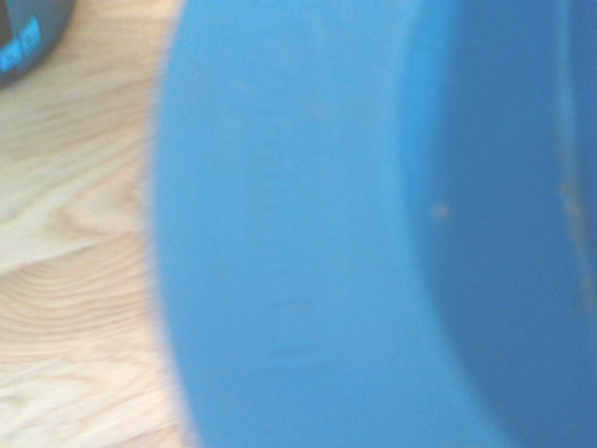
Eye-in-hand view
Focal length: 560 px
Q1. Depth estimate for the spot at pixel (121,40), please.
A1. Roughly 31.3 centimeters.

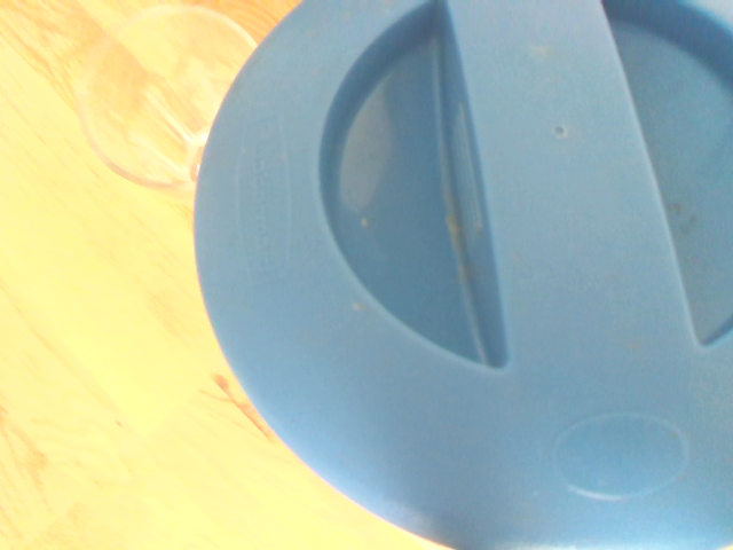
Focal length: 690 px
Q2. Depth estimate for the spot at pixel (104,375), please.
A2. Roughly 43.5 centimeters.

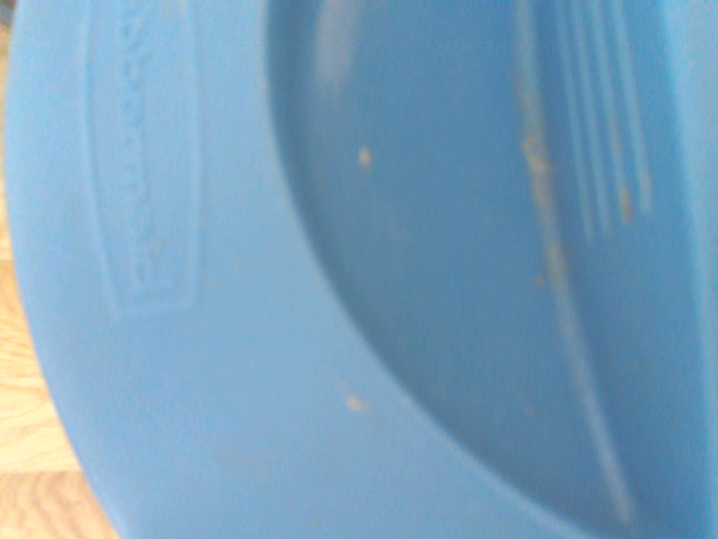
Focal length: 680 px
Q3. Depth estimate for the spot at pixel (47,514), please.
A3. Roughly 31.8 centimeters.

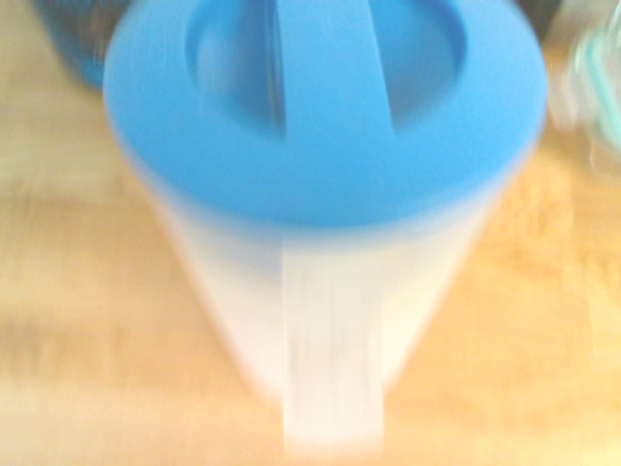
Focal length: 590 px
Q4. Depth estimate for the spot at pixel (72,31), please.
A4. Roughly 41.6 centimeters.

